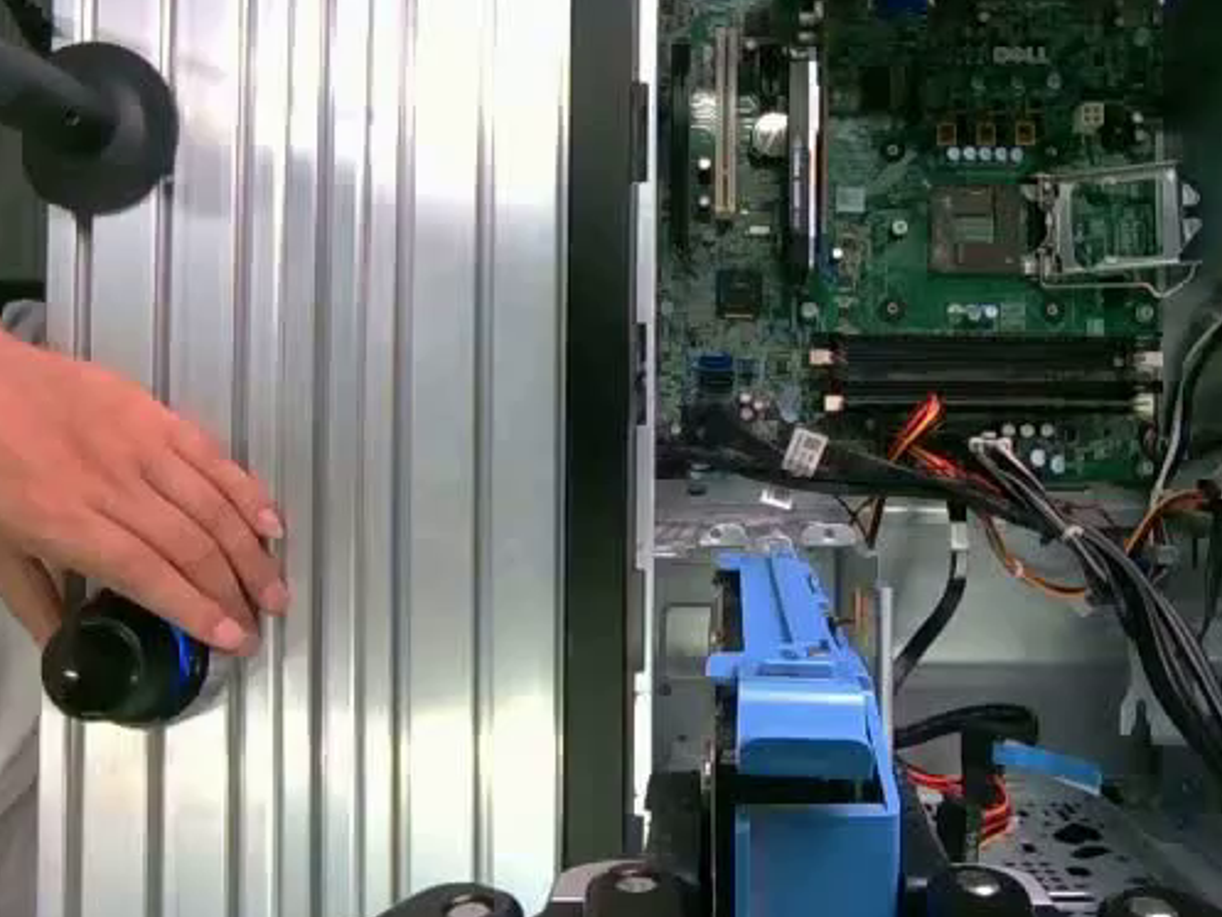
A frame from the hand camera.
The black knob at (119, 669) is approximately 64 millimeters in width.
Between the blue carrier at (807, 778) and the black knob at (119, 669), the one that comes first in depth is the blue carrier.
